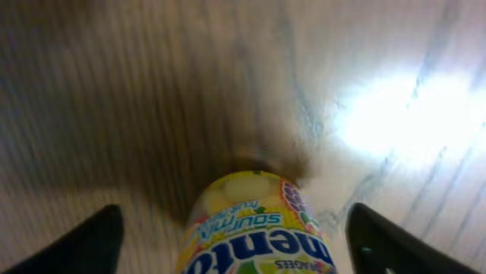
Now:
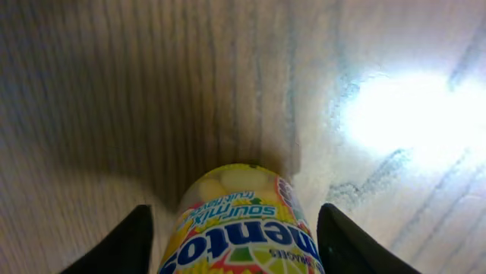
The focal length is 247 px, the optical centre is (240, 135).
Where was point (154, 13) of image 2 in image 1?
[125, 77]
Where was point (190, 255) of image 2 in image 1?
on the gripper
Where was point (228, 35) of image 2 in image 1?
[194, 90]
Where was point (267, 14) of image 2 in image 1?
[227, 69]
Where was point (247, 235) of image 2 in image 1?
on the gripper
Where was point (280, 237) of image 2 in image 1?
on the gripper
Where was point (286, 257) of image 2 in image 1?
on the gripper
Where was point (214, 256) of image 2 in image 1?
on the gripper
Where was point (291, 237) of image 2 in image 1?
on the gripper
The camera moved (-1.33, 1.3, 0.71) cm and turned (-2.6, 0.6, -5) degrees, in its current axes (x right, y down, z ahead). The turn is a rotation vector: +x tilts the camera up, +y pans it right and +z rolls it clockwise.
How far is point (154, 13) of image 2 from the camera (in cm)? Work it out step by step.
Match in image 1: (125, 77)
Lens distortion: small
Without the rotation = (125, 77) rotated by (2.6, -0.6, 5) degrees = (126, 55)
Shift in y = 55 − 13 = 42 px
Pixels from centre = 55 − 135 = -80 px
Depth = (focal length × move down − pixels from centre × move ahead) ÷ shift = (247 × 1.3 − (-80) × 0.71) ÷ 42 = (321.1 − (-56.8)) ÷ 42 = 377.9 ÷ 42 = 9.0 cm
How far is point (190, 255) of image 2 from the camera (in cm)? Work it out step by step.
Match in image 1: it moves with the camera, so can't triangulate
Depth by eye ≈ 7.0 cm
